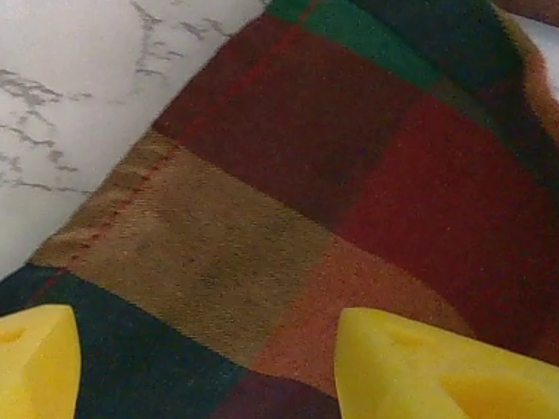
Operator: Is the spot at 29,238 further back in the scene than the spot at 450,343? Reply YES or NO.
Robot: YES
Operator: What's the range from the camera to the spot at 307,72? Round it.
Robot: 12 centimeters
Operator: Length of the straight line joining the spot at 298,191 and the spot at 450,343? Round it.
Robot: 5 centimeters
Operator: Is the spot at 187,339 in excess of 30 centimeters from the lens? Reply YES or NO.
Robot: NO
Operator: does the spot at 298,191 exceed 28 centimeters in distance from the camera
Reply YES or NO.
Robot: NO
